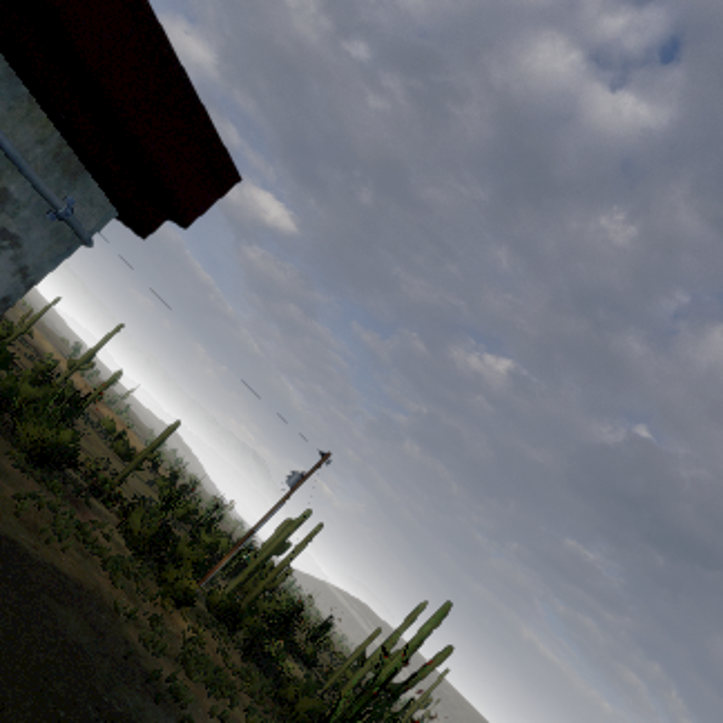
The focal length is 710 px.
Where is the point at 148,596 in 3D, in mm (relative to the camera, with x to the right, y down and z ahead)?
(-7256, 7878, 23102)

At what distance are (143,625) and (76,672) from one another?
8.02m

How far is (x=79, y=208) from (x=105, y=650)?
15944mm

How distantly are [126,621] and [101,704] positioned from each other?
257 inches

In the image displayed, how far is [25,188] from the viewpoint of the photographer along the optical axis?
1365 millimetres

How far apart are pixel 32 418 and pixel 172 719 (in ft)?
44.7

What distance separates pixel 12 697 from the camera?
943 cm

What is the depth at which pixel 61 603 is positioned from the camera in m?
14.7

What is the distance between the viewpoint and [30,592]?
13481mm

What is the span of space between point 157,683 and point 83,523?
7.27 m

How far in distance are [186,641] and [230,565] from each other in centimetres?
3851

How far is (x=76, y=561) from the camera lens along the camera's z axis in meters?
19.0

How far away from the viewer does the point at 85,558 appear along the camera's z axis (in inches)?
790

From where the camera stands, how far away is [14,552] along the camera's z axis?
14666 millimetres

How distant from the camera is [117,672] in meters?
14.4

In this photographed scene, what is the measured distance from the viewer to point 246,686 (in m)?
24.8

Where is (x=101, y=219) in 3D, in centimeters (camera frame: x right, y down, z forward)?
(-58, -31, 151)

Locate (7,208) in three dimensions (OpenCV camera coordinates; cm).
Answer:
(-71, -30, 136)
